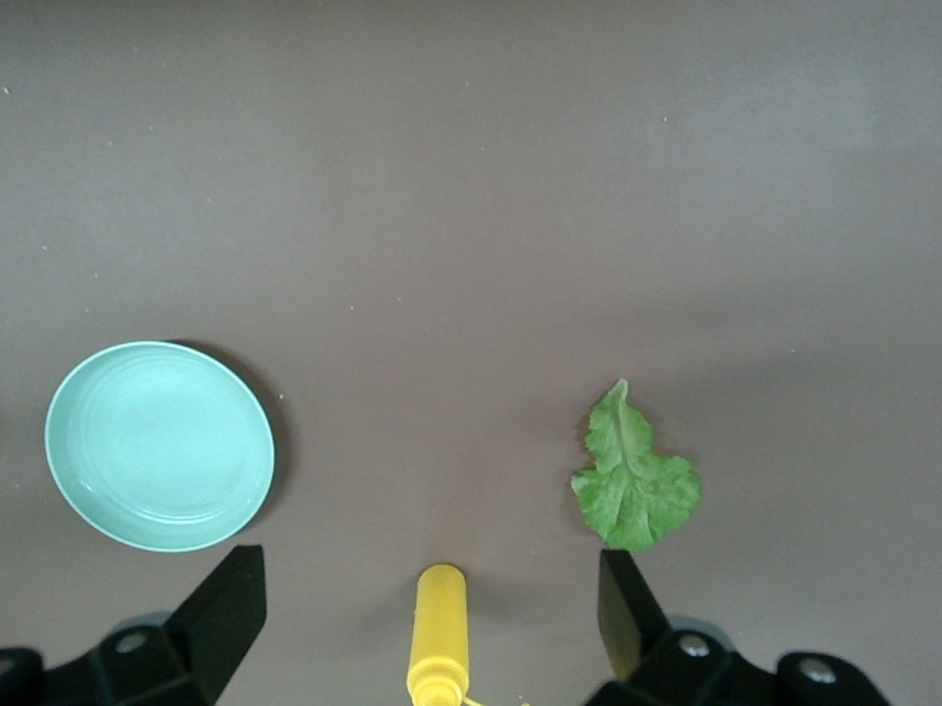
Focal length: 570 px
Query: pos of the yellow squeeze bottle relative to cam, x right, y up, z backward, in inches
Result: (-1.1, -9.5, -16.6)
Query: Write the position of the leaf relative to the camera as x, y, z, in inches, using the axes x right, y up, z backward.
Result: (6.1, -5.4, -21.6)
